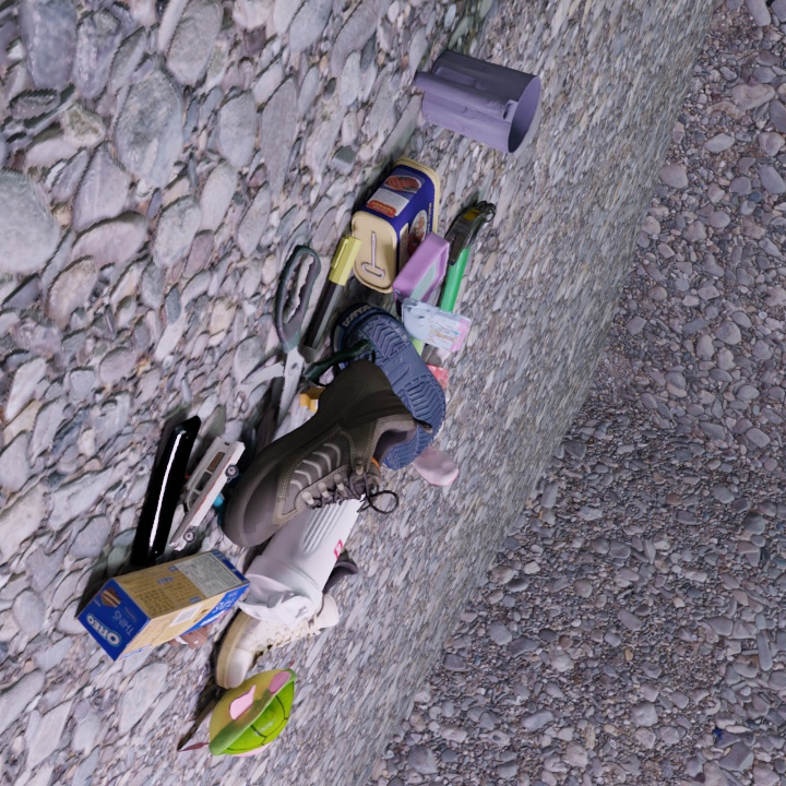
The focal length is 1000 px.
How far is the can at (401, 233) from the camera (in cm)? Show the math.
Edge pixels: (432, 169), (355, 277)
Actual span across the view ≈ 14.2 cm
Span in pixels = sqrt((432 - 355)^2 + (277 - 169)^2) = 133 px
Depth = focal length * actual span / span in pixels = 1000 * 14.2 / 133 = 106.8 cm
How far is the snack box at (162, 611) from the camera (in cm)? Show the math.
Edge pixels: (86, 629), (239, 572)
Actual span across the view ≈ 15.3 cm
Span in pixels = sqrt((239 - 86)^2 + (629 - 572)^2) = 163 px
Depth = focal length * actual span / span in pixels = 1000 * 15.3 / 163 = 93.9 cm
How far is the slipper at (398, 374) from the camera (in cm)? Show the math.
Edge pixels: (359, 304), (422, 453)
Actual span across the view ≈ 19.3 cm
Span in pixels = sqrt((422 - 359)^2 + (453 - 304)^2) = 162 px
Depth = focal length * actual span / span in pixels = 1000 * 19.3 / 162 = 119.1 cm
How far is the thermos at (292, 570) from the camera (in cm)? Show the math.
Edge pixels: (342, 500), (291, 625)
Actual span across the view ≈ 16.4 cm
Span in pixels = sqrt((342 - 291)^2 + (625 - 500)^2) = 135 px
Depth = focal length * actual span / span in pixels = 1000 * 16.4 / 135 = 121.5 cm
